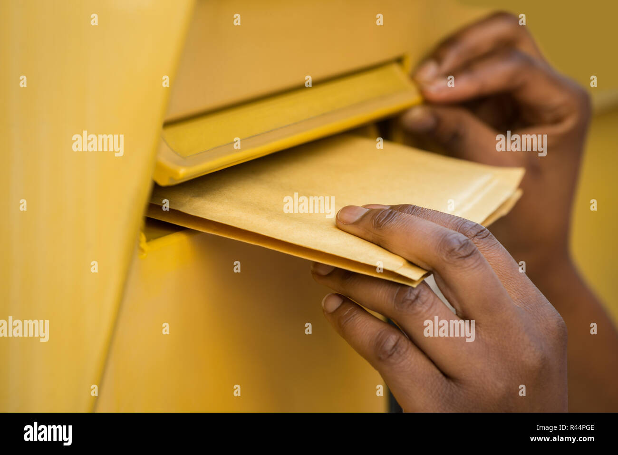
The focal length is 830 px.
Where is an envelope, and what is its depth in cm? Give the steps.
Position in the image: (329, 187)
Edge pixels: (147, 211), (518, 189)
Apparent size = √((518 − 147)² + (211 − 189)²) = 372 px
Real size ≈ 18.5 cm
Distance from the camera = focal length × real size ÷ apparent size = 830 × 18.5 ÷ 372 = 41.3 cm
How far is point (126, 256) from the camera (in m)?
0.358
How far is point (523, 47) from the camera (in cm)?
60.2
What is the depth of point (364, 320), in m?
0.387
